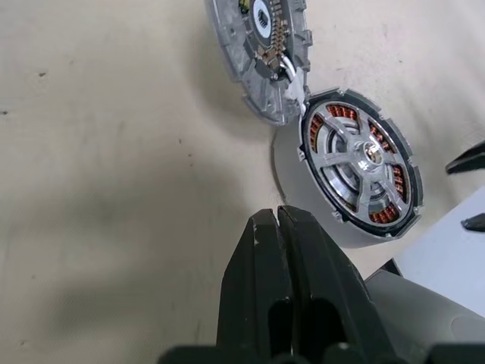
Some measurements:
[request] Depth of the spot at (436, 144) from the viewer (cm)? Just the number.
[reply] 27.7
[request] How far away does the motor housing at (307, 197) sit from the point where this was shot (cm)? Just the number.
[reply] 14.9
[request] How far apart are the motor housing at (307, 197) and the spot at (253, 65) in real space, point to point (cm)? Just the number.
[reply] 6.8
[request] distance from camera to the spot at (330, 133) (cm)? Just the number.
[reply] 16.6
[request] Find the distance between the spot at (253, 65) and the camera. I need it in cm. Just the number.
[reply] 11.8
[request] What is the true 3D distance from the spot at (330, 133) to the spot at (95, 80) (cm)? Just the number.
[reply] 12.0
